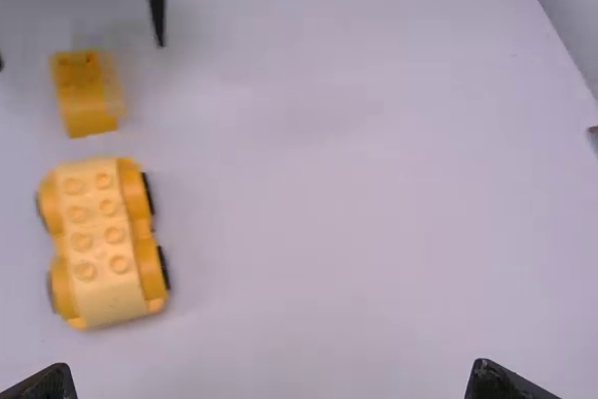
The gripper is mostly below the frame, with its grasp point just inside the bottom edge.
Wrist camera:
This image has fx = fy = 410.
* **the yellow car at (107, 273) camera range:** 20 centimeters
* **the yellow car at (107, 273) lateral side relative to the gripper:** Left
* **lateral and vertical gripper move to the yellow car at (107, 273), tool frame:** Left 8 centimeters, then down 3 centimeters
